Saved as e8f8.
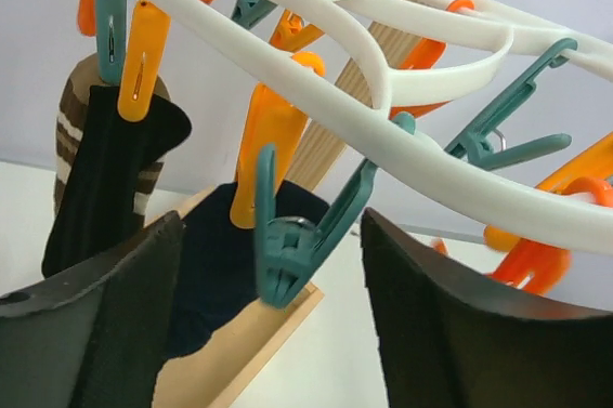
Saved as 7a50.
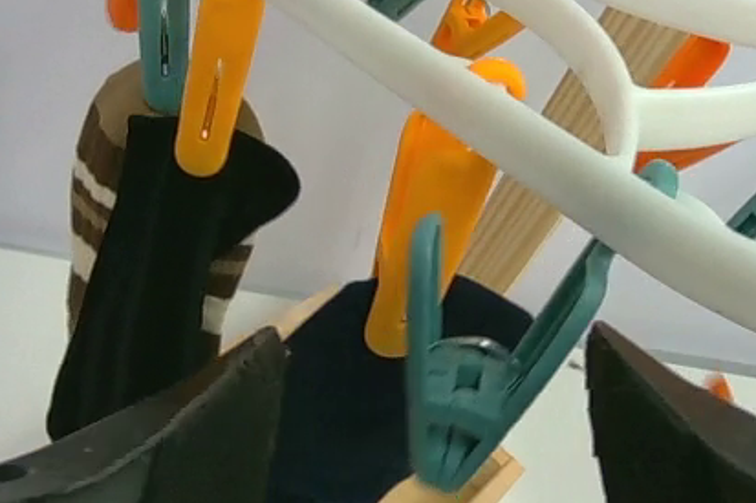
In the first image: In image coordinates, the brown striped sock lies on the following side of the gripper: left.
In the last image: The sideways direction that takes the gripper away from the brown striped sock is right.
